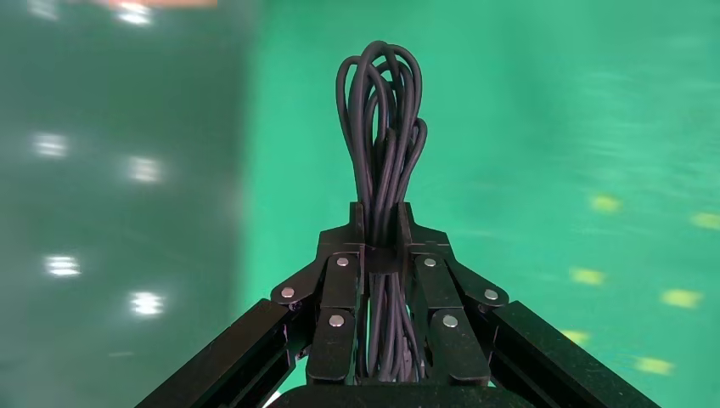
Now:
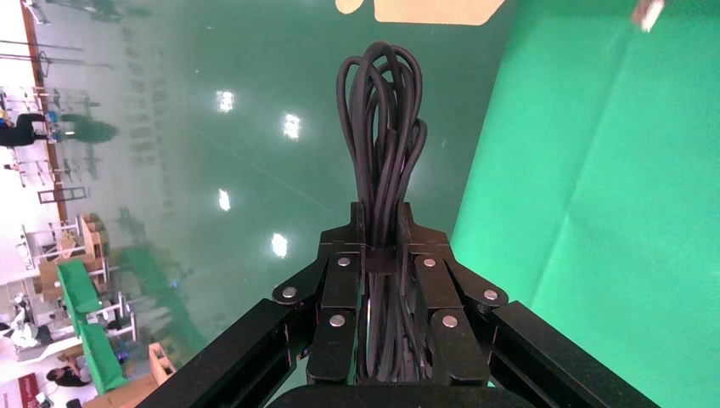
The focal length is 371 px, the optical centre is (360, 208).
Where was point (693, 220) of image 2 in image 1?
[437, 186]
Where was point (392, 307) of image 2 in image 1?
moved
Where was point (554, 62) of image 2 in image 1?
[292, 46]
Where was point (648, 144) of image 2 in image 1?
hidden
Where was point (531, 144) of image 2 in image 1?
[291, 135]
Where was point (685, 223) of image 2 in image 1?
[432, 190]
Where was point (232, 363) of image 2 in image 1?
on the gripper
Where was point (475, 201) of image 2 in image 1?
[255, 207]
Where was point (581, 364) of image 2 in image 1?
on the gripper
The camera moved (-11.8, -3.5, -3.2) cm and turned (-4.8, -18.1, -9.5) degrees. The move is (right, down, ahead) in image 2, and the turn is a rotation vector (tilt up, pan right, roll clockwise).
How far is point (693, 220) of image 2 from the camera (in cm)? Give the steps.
In image 1: (437, 186)
Lens distortion: small
Corrected for the turn = (437, 186) rotated by (4.8, 18.1, 9.5) degrees = (579, 175)
Disparity in x = 579 - 693 = -114 px
Pixels from centre = 579 - 360 = 219 px
Depth = (focal length × move right - pixels from centre × move ahead) / disparity = (371 × (-11.8) - 219 × (-3.2)) / (-114) = (-4377.8 - (-700.8)) / (-114) = -3677 / (-114) = 32.3 cm
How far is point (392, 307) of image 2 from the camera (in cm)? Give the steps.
In image 1: it moved, so can't triangulate
Depth by eye ≈ 15.4 cm
